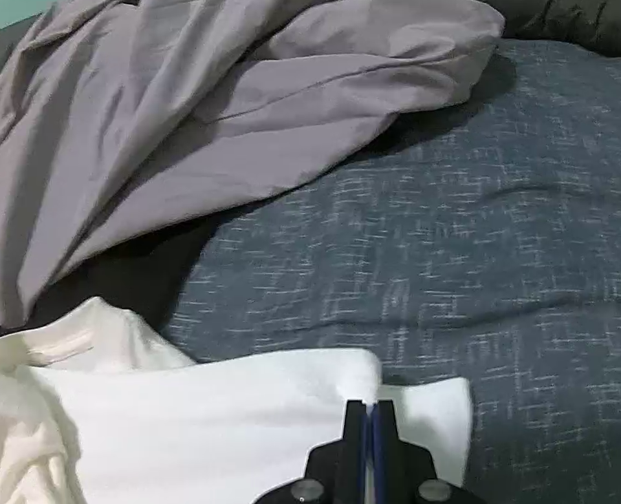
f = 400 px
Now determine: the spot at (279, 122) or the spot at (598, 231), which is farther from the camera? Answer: the spot at (279, 122)
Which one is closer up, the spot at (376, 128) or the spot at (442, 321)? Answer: the spot at (442, 321)
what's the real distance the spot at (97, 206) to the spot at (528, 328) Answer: around 25.0 cm
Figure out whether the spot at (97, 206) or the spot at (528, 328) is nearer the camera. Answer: the spot at (528, 328)
